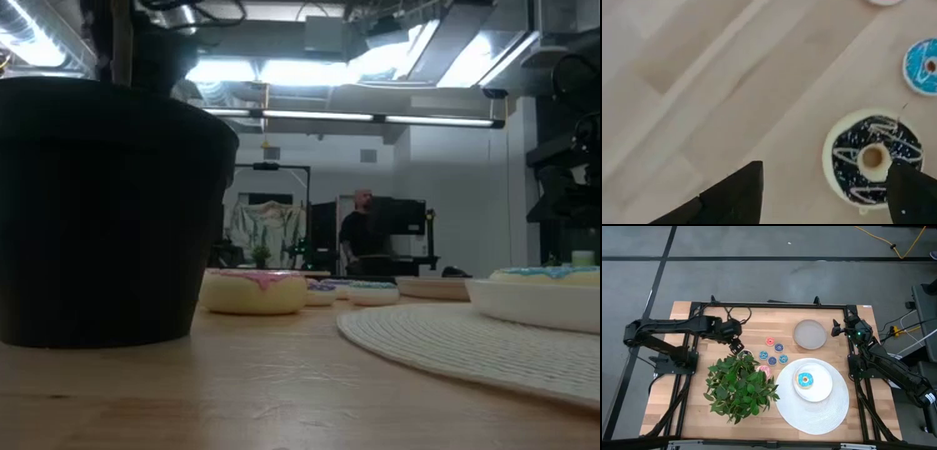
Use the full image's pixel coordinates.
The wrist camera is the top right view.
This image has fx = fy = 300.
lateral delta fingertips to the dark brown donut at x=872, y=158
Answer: Right by 5.8cm.
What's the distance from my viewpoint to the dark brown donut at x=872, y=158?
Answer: 24.3cm.
